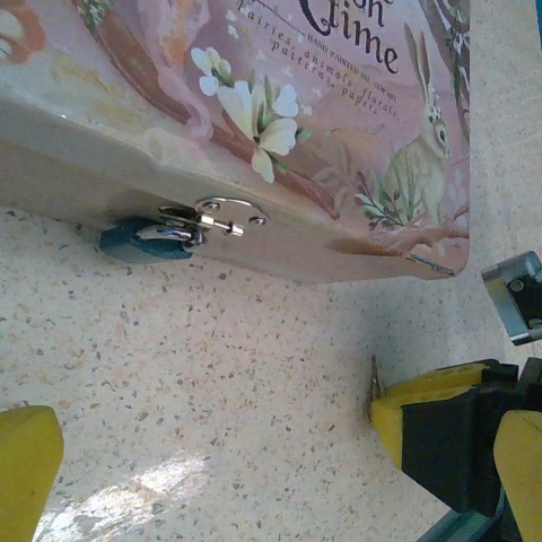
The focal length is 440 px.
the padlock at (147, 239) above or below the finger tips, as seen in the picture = above
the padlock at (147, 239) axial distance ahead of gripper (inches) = 2.4
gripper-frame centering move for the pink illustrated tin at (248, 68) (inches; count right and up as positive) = [-0.3, 2.7]
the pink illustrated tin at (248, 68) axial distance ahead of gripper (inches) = 2.5
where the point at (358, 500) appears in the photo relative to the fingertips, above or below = below
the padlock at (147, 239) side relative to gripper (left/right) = left
